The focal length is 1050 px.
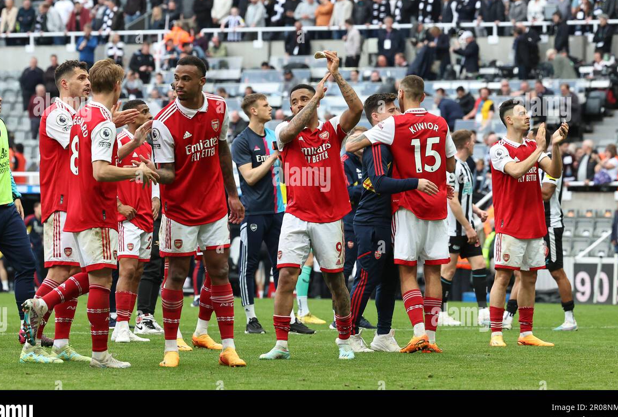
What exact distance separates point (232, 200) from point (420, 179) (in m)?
1.64

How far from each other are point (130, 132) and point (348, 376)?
406 centimetres

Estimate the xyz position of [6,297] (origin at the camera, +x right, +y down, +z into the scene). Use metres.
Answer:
(-5.59, 1.64, 19.45)

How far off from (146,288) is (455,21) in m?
16.1

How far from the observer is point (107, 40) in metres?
30.1

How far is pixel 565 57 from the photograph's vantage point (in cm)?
2349

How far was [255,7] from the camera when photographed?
28.6m

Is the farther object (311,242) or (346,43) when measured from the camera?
(346,43)

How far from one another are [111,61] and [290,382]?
9.39 ft

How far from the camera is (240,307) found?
1647 cm

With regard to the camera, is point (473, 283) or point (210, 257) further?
point (473, 283)

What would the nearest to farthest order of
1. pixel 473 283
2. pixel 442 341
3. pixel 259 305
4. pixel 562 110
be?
pixel 442 341 < pixel 473 283 < pixel 259 305 < pixel 562 110

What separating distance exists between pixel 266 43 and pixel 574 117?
9439 millimetres

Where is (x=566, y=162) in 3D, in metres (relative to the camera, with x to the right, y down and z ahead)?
(5.14, -0.91, 21.10)

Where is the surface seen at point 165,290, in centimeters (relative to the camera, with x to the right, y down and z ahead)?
(-111, 63, 818)

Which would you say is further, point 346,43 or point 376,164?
point 346,43

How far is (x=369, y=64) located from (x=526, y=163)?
16996 mm

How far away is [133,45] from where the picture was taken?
29986mm

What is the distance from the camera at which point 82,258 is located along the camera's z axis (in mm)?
7850

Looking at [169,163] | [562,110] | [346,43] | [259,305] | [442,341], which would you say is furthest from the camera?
[346,43]

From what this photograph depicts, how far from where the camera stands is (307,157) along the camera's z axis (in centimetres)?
858

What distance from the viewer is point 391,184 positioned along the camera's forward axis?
888 cm

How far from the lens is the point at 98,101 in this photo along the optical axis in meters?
7.93
